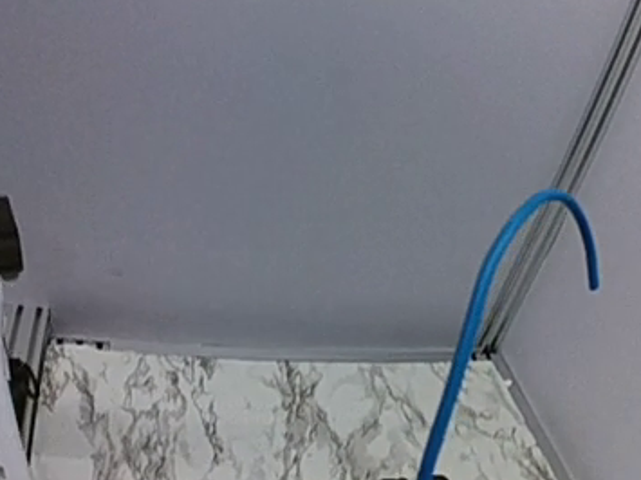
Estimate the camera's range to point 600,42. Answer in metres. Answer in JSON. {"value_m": 0.790}
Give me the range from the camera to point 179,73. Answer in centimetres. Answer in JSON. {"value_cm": 71.2}
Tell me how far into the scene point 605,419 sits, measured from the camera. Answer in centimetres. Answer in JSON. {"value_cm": 78.1}
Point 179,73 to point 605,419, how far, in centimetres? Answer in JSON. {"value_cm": 72.3}
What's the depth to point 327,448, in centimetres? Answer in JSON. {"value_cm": 79.9}
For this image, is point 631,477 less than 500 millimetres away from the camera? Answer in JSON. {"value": false}
